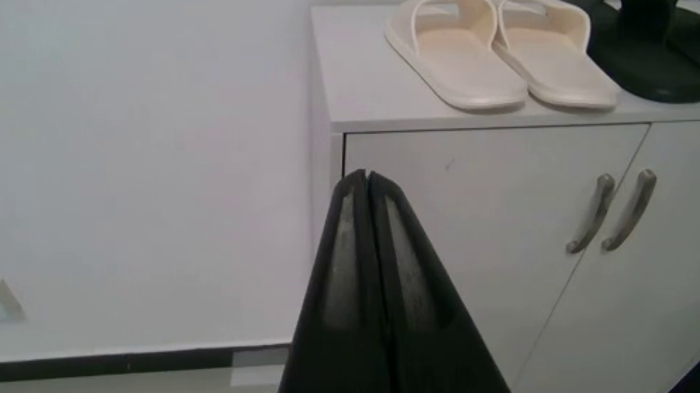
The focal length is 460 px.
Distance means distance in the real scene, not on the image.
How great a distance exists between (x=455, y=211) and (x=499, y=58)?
0.378 ft

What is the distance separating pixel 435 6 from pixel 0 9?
0.41m

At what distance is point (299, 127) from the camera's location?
1.788ft

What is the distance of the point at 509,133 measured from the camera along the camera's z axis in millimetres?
307

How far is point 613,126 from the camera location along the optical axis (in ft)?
1.05

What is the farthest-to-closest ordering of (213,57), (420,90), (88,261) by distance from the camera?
1. (88,261)
2. (213,57)
3. (420,90)

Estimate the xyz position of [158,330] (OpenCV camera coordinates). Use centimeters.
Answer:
(-31.7, 22.0, 73.1)

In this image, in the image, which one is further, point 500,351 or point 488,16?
point 500,351

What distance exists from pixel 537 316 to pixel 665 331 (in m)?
0.17

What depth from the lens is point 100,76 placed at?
477 millimetres

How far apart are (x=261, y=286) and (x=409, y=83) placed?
470 millimetres

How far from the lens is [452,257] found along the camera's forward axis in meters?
0.38

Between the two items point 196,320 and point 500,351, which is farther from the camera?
point 196,320

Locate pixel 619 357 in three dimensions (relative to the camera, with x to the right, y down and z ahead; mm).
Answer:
(308, 185, 532)

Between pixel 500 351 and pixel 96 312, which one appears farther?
pixel 96 312

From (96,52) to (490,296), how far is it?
0.46m

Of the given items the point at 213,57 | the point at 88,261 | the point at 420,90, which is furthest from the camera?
the point at 88,261

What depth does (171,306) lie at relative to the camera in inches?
27.58

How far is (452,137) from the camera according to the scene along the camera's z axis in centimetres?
30.0

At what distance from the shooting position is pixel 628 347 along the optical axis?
51.7cm

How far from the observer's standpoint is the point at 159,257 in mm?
634

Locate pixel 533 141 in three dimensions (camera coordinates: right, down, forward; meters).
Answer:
(0.123, -0.037, 0.315)

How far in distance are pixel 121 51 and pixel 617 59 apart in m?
0.46
